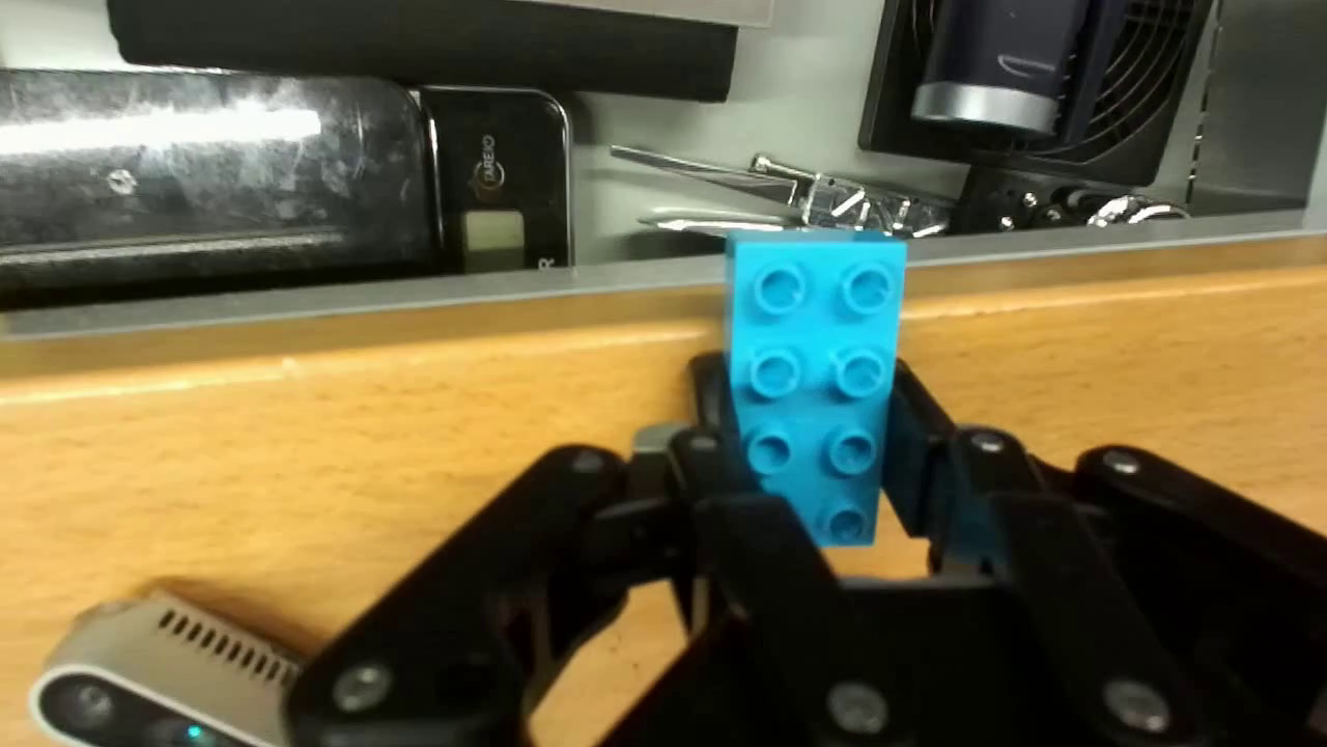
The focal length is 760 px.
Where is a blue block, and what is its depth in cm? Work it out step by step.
Location: (815, 385)
Endpoints: (730, 387), (891, 390)
Apparent size = √((891 − 730)² + (390 − 387)²) = 161 px
Actual size ≈ 3.3 cm
Depth = focal length × actual size ÷ apparent size = 760 × 3.3 ÷ 161 = 15.6 cm
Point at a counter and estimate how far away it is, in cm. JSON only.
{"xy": [435, 441], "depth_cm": 17.0}
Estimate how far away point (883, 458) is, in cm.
15.9
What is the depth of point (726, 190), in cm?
30.7
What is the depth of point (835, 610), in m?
0.079
